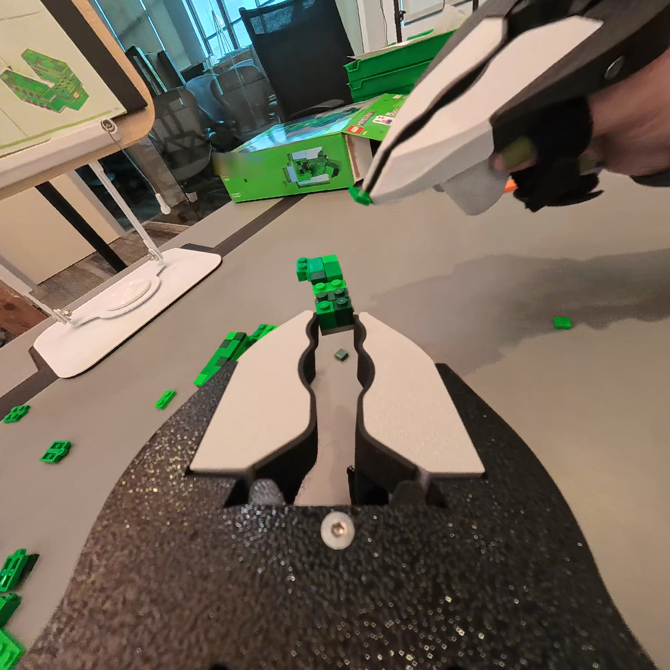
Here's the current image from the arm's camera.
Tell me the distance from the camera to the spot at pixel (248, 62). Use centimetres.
Measured from the camera, the spot at pixel (248, 62) is 296.2 cm away.
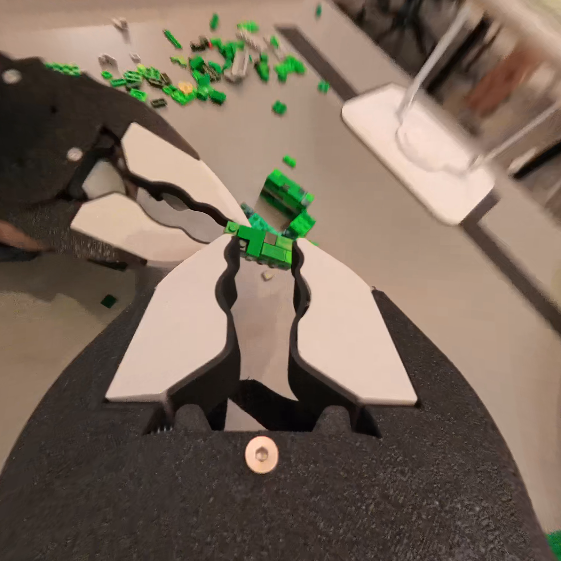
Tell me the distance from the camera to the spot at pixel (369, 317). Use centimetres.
Measured from the camera, the spot at pixel (369, 317) is 8.6 cm away.
